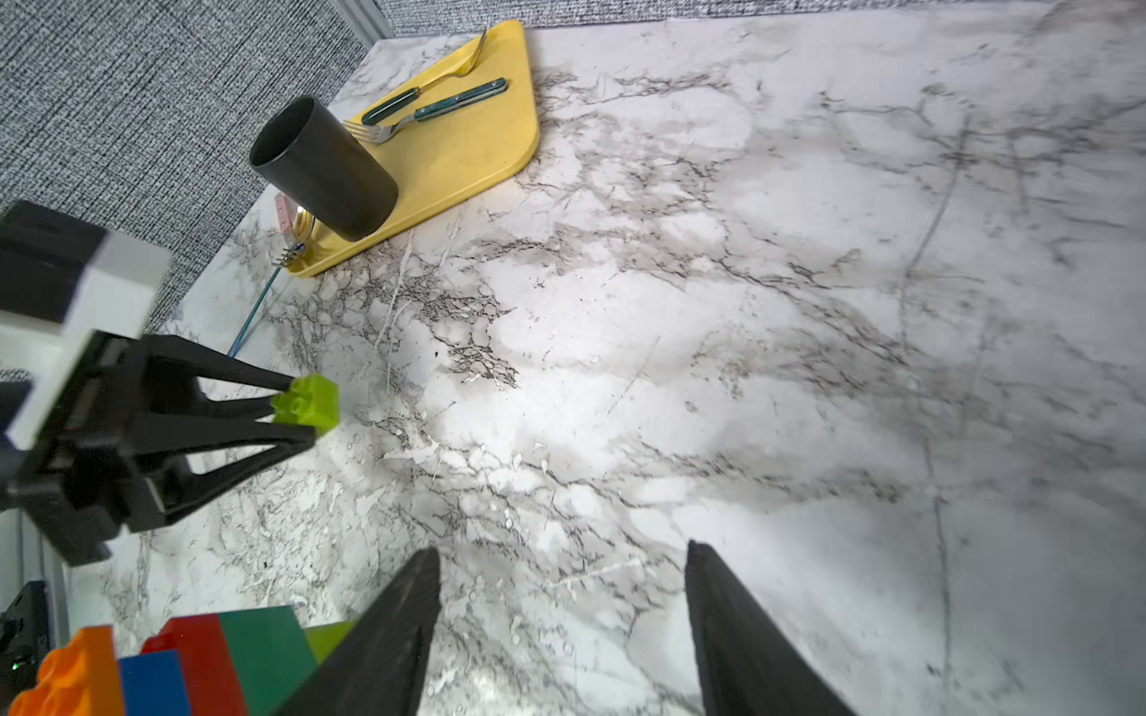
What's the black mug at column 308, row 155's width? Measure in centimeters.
approximately 7.5 cm

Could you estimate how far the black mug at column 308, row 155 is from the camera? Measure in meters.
approximately 0.339 m

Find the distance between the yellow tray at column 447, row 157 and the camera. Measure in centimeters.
approximately 40.4 cm

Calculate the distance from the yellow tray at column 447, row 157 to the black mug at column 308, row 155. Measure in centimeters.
approximately 12.3 cm

